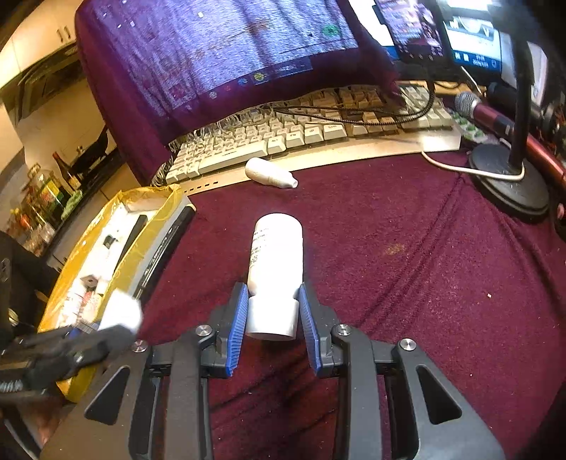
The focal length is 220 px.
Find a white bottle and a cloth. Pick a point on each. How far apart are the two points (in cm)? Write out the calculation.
White bottle: at (275, 251), depth: about 12.8 cm
Cloth: at (406, 248), depth: about 12.9 cm
Offset in the image plane: about 9.0 cm
Depth offset = 12.9 - 12.8 = 0.1 cm
Straight-line distance = sqrt(offset in the image plane^2 + depth offset^2) = sqrt(9.0^2 + 0.1^2) = 9.0 cm
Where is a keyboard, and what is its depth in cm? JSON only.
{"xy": [318, 130], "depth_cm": 23.3}
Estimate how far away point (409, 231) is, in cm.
13.6
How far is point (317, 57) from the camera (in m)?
0.227
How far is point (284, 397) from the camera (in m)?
0.097
